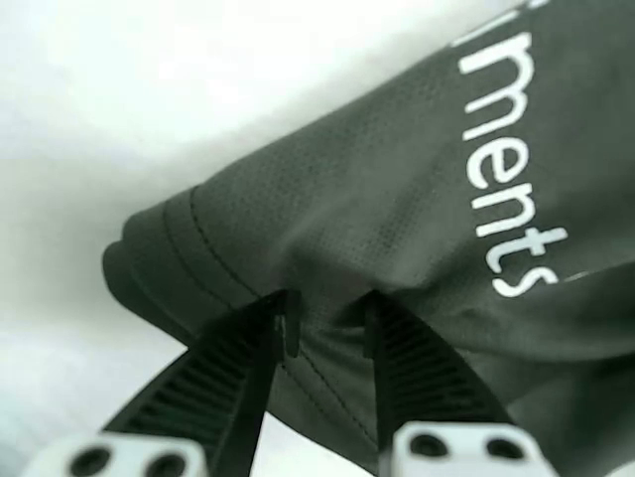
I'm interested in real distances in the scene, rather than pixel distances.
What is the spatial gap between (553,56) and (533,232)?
4.5 cm

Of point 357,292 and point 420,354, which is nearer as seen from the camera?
point 420,354

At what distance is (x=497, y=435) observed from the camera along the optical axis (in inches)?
3.00

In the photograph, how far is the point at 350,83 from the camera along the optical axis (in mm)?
124

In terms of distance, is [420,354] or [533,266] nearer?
[420,354]

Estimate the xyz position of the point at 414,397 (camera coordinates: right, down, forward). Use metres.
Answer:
(0.019, 0.031, 0.087)

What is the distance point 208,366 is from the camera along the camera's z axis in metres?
0.096

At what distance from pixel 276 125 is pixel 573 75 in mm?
77

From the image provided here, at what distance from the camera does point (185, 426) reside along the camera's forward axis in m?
0.082

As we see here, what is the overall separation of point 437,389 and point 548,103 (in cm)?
7.4

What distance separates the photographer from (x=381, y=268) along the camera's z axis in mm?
126

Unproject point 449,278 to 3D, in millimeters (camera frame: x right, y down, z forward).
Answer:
(39, 12, 132)

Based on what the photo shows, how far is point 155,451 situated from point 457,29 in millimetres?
118

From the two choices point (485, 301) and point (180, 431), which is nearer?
point (180, 431)

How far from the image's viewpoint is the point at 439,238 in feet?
0.411

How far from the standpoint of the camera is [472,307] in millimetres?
136

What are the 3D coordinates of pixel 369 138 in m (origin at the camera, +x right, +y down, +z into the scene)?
(0.013, -0.025, 0.112)

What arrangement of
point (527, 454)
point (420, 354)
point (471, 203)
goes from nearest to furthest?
point (527, 454) → point (420, 354) → point (471, 203)

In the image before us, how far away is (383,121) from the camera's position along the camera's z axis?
4.38 inches

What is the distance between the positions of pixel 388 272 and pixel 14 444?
7.42 inches

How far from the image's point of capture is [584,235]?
122 millimetres

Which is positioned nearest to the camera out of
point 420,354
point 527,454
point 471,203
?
point 527,454

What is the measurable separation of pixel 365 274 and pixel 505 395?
0.075 metres
